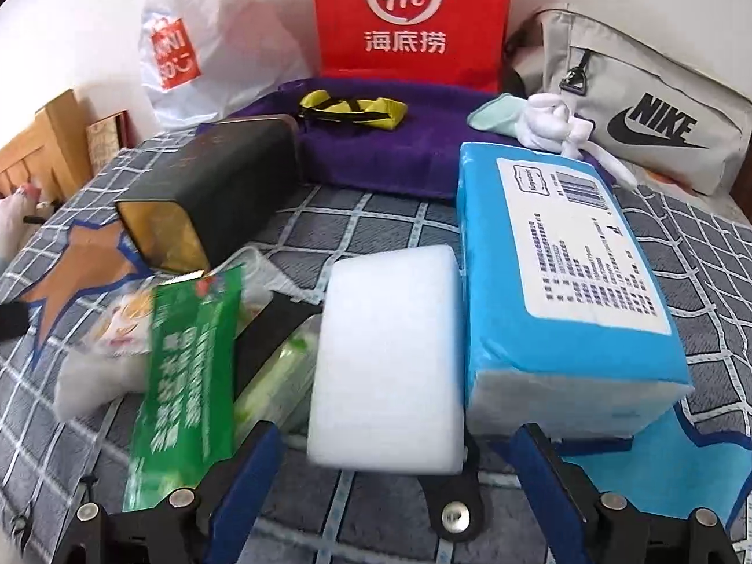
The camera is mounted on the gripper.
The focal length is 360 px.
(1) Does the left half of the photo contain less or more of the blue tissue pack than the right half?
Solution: Less
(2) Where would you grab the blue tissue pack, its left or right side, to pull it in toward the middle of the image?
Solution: Left
